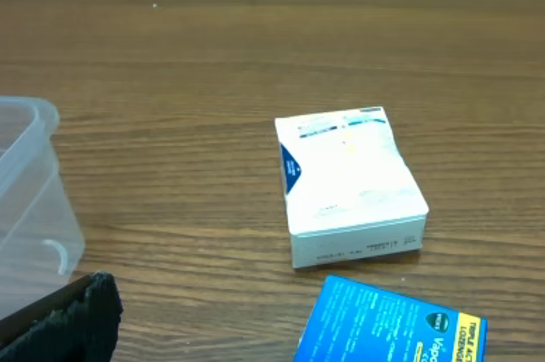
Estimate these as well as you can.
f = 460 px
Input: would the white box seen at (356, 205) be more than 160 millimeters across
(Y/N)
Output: N
